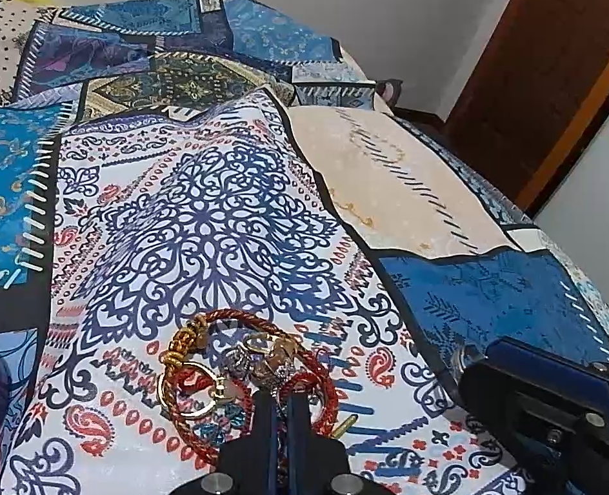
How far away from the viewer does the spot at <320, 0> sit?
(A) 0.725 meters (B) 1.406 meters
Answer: (B)
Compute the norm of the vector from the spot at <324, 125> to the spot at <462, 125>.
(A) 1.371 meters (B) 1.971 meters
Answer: (B)
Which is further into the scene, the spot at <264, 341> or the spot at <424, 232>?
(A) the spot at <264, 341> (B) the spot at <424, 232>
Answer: (B)
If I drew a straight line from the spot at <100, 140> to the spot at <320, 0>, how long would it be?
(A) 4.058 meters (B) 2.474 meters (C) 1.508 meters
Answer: (C)
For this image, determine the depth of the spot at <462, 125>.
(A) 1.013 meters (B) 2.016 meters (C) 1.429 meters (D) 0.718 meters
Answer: (B)
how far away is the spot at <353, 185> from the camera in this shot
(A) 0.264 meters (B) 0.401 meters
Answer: (A)
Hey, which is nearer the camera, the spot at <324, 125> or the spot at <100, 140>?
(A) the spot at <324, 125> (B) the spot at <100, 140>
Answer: (B)
